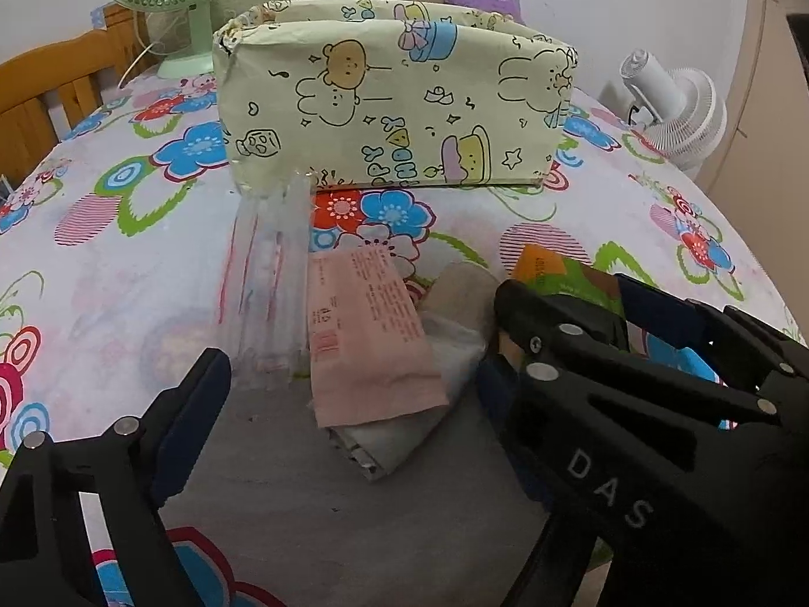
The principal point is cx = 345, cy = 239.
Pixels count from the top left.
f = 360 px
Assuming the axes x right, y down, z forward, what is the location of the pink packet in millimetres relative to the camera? (6, 32, 103)
